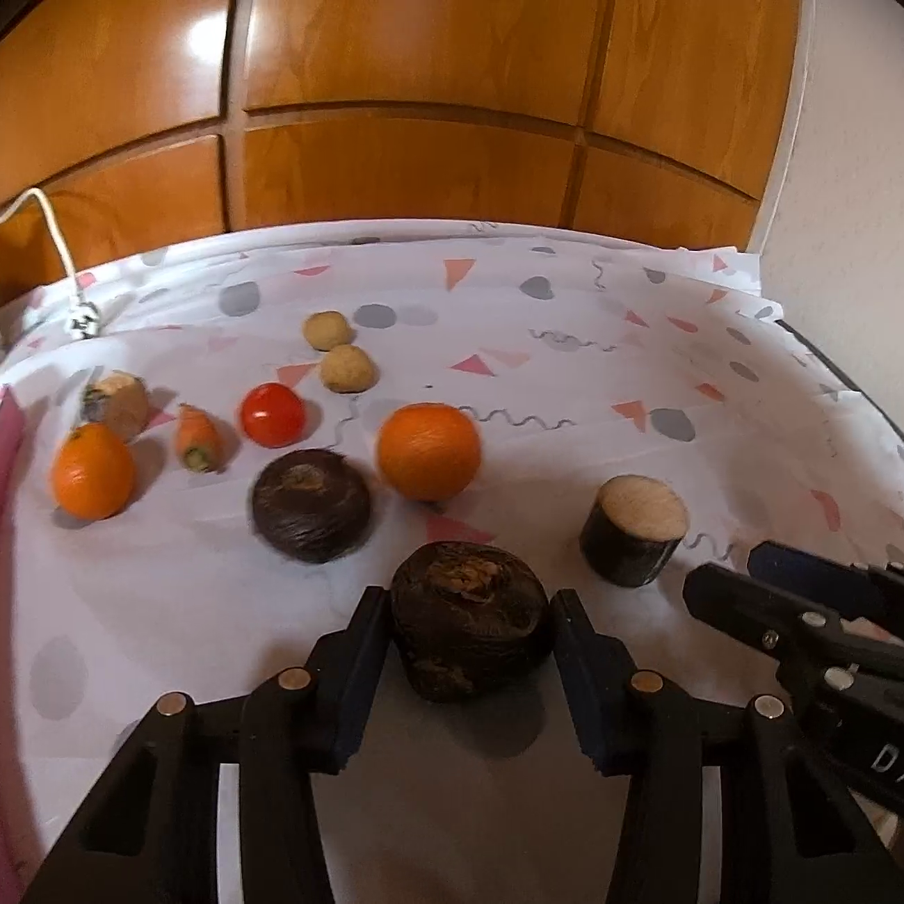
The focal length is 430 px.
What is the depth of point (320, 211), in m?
0.359
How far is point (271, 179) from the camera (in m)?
0.314
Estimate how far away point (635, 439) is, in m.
0.214
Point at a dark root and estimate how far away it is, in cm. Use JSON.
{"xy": [471, 630], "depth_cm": 9.9}
